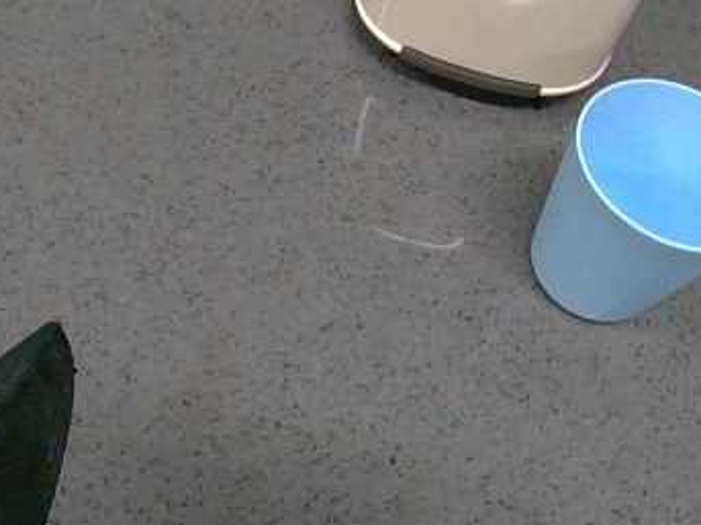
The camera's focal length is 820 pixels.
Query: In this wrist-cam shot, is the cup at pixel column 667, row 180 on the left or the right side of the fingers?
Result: right
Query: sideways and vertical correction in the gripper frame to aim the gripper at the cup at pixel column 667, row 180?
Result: 13 centimeters to the right; 10 centimeters down
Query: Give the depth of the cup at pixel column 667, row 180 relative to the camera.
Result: 34 centimeters
